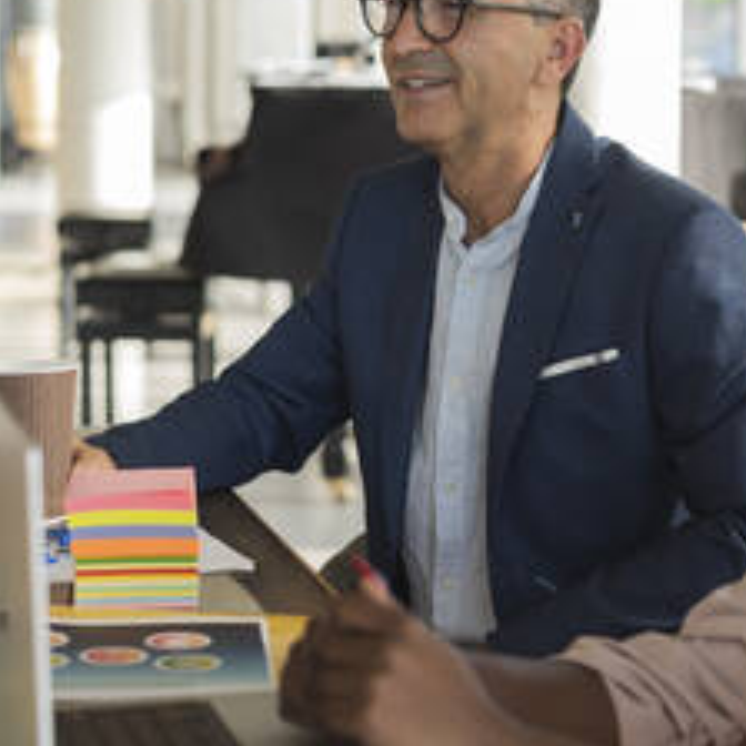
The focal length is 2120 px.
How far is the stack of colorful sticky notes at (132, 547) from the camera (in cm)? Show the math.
Edges: (132, 470), (132, 610)
Physical size ≈ 10.6 cm
Size in pixels = 610 − 470 = 140 px
Depth = focal length × physical size / size in pixels = 2120 × 10.6 / 140 = 160.5 cm
